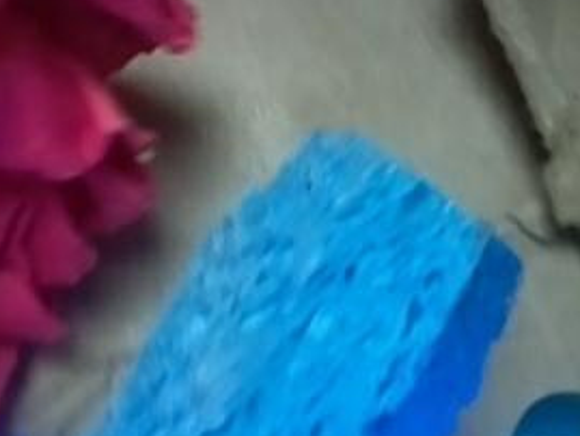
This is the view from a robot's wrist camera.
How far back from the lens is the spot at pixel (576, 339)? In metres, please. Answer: 0.090 metres
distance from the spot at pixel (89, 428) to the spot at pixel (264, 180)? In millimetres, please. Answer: 37 millimetres
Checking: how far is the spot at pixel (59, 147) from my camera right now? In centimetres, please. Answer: 7.2 centimetres
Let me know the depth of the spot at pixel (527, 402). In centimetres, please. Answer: 8.8 centimetres
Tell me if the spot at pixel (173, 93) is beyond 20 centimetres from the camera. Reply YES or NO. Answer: NO
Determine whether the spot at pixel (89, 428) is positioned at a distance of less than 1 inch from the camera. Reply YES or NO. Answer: NO
